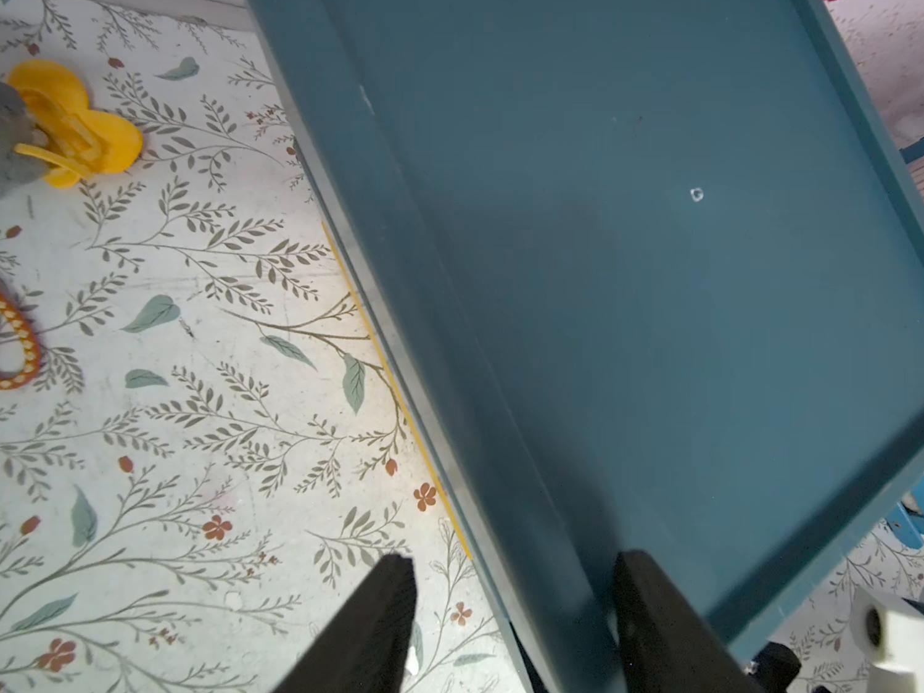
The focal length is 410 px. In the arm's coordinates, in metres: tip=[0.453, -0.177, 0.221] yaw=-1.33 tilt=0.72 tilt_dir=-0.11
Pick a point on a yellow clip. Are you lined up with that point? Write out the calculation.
Yellow clip: at (76, 128)
Going straight down, the gripper lands at: (524, 574)
Offset right in the picture ≈ -0.235 m
Offset up in the picture ≈ 0.207 m
Picture right, in the arm's axes = (cos(yaw), sin(yaw)) = (cos(-1.33), sin(-1.33)) = (0.238, -0.971)
Picture up, in the arm's axes = (-sin(yaw), cos(yaw)) = (0.971, 0.238)
Move = offset right × picture right + offset up × picture up = -0.235 × (0.238, -0.971) + 0.207 × (0.971, 0.238) = (0.145, 0.277) m
Goal = tip + move = (0.453, -0.177) + (0.145, 0.277) = (0.598, 0.100) m
Distance to move = √(0.145² + 0.277²) = 0.313 m
Lined up (within 0.02 m)? 0.313 ≥ 0.02, so no
